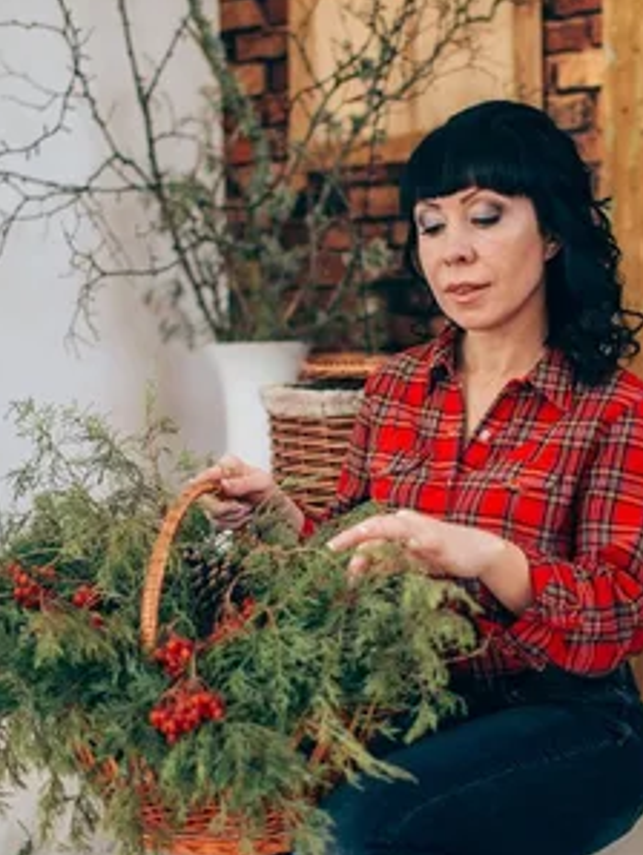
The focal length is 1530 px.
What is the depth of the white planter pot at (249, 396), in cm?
311.5
